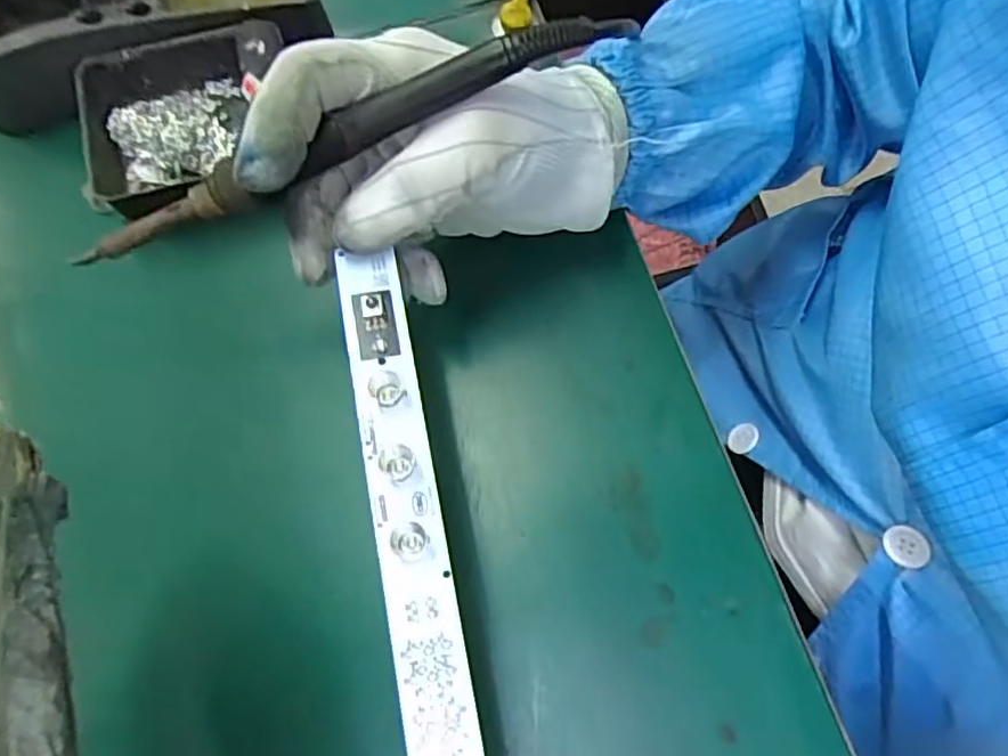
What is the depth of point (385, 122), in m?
0.233
